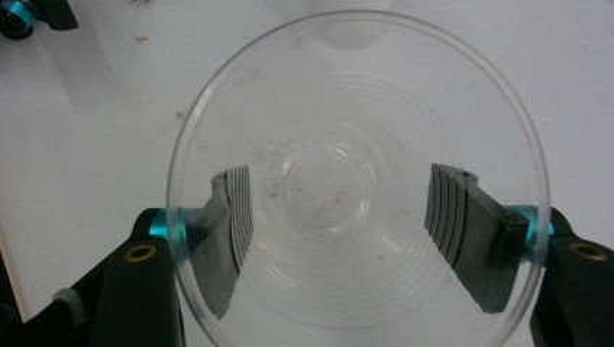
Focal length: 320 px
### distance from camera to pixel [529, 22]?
26.8 centimetres

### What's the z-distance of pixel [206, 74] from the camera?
25.7 centimetres

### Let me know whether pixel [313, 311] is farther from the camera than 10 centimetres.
yes

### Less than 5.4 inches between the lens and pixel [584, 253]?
yes

